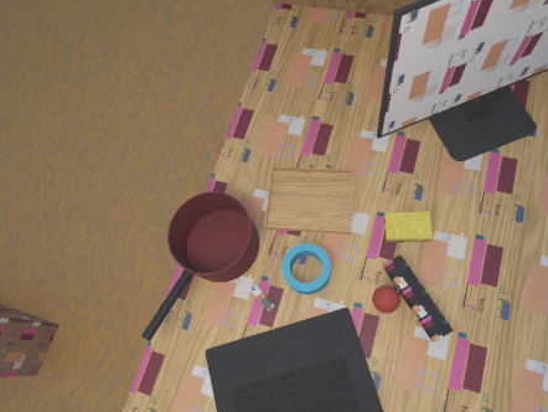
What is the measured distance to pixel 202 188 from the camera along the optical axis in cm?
185.7

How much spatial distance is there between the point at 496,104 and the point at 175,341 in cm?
99.8

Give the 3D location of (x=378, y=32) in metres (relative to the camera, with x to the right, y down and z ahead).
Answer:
(0.302, -0.497, 1.199)

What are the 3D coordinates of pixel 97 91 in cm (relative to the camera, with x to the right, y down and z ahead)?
(-92.1, -59.3, 215.7)

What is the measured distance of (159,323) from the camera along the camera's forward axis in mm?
864

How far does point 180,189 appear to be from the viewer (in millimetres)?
1873

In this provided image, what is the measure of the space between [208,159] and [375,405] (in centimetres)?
133.5

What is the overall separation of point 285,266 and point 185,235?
0.912ft

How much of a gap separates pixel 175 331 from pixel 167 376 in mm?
102

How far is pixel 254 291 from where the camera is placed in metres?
0.969

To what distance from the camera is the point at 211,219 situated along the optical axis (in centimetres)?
107.1

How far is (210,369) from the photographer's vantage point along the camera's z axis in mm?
929

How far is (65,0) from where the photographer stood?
243.9cm

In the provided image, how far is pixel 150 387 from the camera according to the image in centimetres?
94.7

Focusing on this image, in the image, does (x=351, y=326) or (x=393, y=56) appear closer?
(x=393, y=56)
